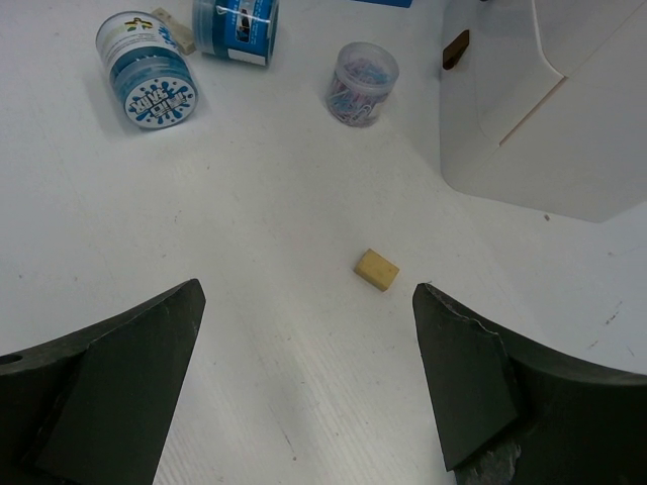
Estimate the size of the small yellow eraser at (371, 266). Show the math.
Physical size ≈ 3.3 cm
Endpoints: (360, 259), (393, 281)
Size in pixels = sqrt((393 - 360)^2 + (281 - 259)^2) = 40 px
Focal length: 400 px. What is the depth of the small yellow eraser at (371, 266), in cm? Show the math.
Depth = focal length * physical size / size in pixels = 400 * 3.3 / 40 = 33.0 cm
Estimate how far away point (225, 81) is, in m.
0.39
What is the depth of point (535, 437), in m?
0.07
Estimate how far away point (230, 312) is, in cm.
31.2
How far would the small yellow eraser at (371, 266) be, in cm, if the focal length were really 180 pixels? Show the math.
Depth = focal length * physical size / size in pixels = 180 * 3.3 / 40 = 14.8 cm
